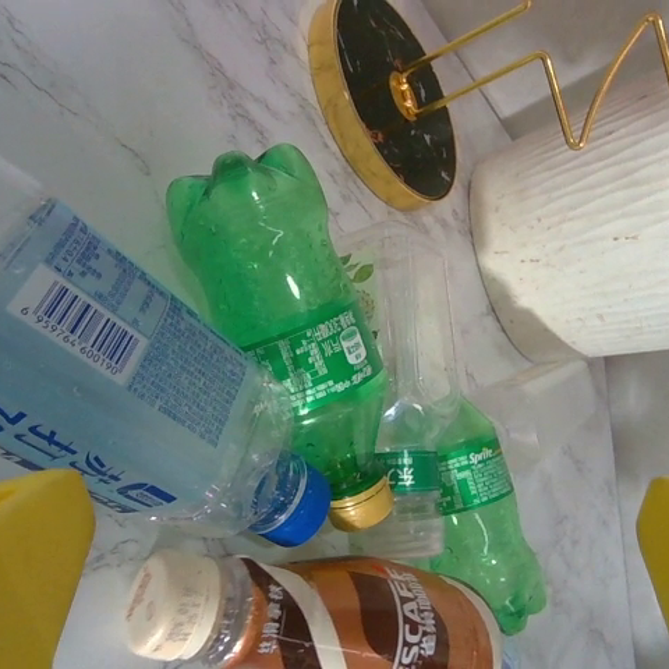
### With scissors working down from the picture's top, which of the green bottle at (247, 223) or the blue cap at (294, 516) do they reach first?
the green bottle

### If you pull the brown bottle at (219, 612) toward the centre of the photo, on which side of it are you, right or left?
right

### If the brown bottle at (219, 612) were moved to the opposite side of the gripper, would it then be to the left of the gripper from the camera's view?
no

